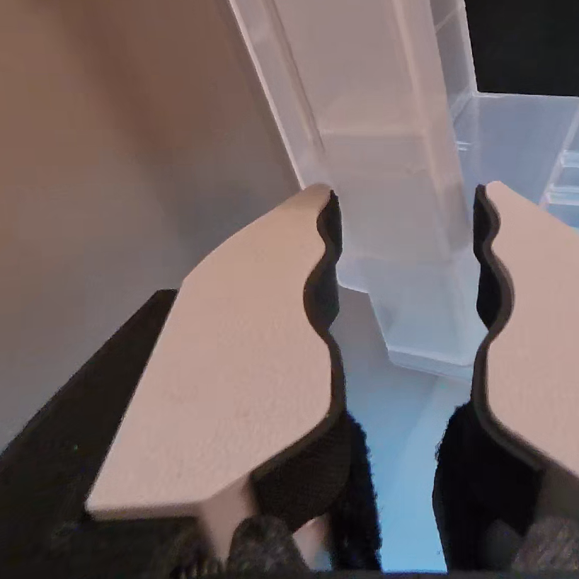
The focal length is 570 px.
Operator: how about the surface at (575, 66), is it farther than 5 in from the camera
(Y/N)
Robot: Y
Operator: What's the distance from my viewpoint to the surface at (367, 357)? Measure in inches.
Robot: 7.9 in
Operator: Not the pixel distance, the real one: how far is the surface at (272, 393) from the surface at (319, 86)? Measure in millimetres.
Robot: 63 mm
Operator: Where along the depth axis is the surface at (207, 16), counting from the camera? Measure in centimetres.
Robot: 12.4 cm
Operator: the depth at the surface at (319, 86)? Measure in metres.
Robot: 0.111 m
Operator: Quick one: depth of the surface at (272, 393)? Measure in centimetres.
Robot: 8.0 cm
